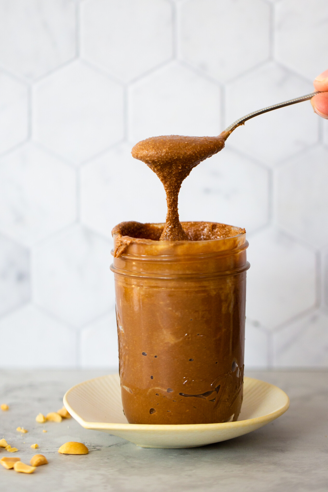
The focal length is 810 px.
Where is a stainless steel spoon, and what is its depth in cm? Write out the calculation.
Position in the image: (266, 110)
Endpoints: (223, 132), (319, 91)
Span in pixels = √((319 - 223)² + (132 - 91)²) = 104 px
True span ≈ 6.0 cm
Distance = focal length · true span / span in pixels = 810 · 6.0 / 104 = 46.7 cm
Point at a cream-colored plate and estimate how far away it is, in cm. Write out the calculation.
Position in the image: (112, 420)
Endpoints: (69, 412), (280, 415)
Span in pixels = √((280 - 69)² + (415 - 412)²) = 211 px
True span ≈ 12.1 cm
Distance = focal length · true span / span in pixels = 810 · 12.1 / 211 = 46.5 cm
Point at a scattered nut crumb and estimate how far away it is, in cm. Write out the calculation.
Position in the image: (73, 448)
Endpoints: (59, 448), (88, 449)
Span in pixels = √((88 - 59)² + (449 - 448)²) = 29 px
True span ≈ 1.6 cm
Distance = focal length · true span / span in pixels = 810 · 1.6 / 29 = 44.7 cm
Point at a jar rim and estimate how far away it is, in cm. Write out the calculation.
Position in the image: (174, 246)
Endpoints: (114, 241), (245, 240)
Span in pixels = √((245 - 114)² + (241 - 240)²) = 131 px
True span ≈ 7.1 cm
Distance = focal length · true span / span in pixels = 810 · 7.1 / 131 = 43.9 cm
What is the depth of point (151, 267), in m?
0.440
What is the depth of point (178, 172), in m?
0.451
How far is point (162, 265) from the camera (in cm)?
43.7
